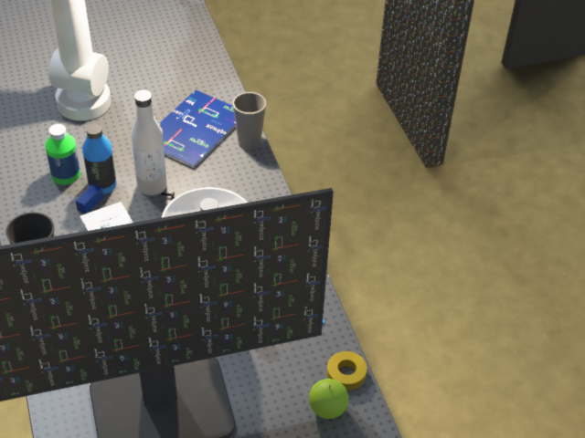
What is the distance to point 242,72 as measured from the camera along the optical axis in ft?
12.114

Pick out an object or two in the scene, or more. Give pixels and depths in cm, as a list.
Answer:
- bottle (99, 160): 192.1 cm

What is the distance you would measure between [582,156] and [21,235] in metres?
2.188

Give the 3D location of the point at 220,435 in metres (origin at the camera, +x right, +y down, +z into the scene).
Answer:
(-0.115, 0.349, 1.609)

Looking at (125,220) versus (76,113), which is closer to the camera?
(125,220)

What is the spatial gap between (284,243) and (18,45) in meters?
1.163

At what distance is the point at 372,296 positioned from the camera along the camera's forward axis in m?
2.982

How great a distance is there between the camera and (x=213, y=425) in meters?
1.621

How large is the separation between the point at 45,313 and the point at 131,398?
0.312 m

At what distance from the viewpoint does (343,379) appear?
1.680m

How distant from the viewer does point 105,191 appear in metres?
1.983

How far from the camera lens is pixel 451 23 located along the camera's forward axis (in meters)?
2.937

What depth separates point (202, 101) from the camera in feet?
7.131

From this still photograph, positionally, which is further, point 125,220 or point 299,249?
point 125,220

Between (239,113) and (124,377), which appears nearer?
(124,377)

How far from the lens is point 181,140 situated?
2.087 metres

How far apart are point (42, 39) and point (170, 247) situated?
1.137 metres

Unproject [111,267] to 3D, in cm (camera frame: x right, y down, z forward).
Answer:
(-24.7, 6.7, 136.8)
